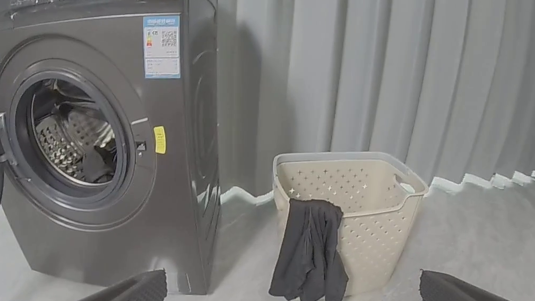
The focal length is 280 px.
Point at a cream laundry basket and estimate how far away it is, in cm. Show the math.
Location: (377, 193)
Edges: (349, 153), (352, 294)
Size in pixels = √((352 - 349)² + (294 - 153)²) = 141 px
Physical size ≈ 42.1 cm
Distance = focal length × physical size / size in pixels = 280 × 42.1 / 141 = 83.6 cm
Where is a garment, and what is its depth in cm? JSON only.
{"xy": [309, 272], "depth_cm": 56.8}
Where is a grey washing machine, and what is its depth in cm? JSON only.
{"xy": [90, 54], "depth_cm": 44.5}
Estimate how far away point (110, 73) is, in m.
0.463
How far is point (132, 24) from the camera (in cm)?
43.0
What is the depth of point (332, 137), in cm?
119.3
